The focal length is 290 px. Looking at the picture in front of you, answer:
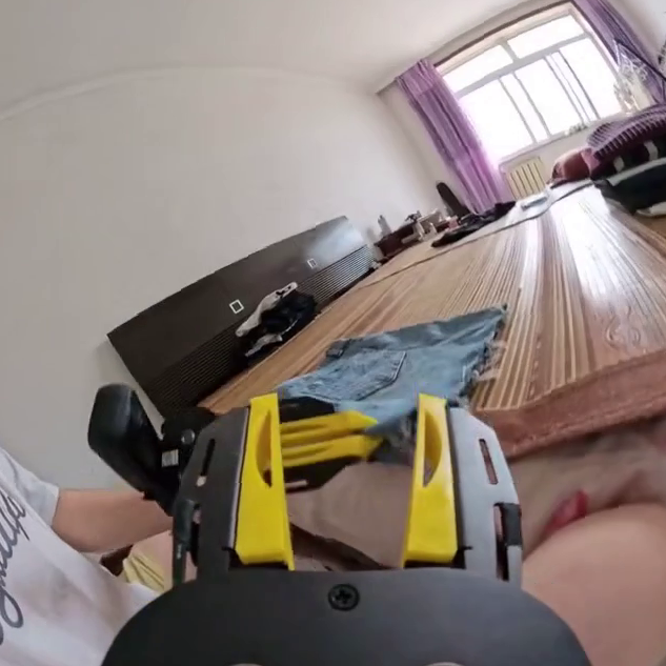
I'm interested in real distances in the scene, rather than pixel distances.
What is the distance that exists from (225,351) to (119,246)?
1.35 meters

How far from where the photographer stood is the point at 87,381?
1791mm

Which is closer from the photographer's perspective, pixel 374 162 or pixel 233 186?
pixel 233 186

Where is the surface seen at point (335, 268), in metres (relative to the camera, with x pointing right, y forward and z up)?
(0.019, 3.181, 0.698)

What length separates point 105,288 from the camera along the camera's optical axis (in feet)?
6.58

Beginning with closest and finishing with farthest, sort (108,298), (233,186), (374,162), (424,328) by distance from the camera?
(424,328) < (108,298) < (233,186) < (374,162)

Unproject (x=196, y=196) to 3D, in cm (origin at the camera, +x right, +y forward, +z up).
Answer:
(-136.2, 263.2, 137.9)

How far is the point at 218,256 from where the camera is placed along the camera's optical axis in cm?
263.1

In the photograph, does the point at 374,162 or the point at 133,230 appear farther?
the point at 374,162

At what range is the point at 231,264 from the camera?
8.621 feet

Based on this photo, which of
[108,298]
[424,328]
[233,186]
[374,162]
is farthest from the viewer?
[374,162]

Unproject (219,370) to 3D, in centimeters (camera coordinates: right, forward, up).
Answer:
(-88.9, 219.8, -28.1)

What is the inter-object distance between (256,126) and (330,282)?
2.25 meters

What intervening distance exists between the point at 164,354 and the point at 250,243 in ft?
4.56

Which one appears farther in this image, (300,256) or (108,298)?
(300,256)

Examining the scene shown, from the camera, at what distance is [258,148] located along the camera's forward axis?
10.249ft

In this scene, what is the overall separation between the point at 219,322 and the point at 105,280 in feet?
3.46

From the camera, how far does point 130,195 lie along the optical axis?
2.26m

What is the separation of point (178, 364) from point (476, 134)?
197.73 inches

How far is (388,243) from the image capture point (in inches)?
143.59

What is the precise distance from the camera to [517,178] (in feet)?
12.34

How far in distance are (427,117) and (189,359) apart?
4903mm

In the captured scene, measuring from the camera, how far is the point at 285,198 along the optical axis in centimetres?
321.0
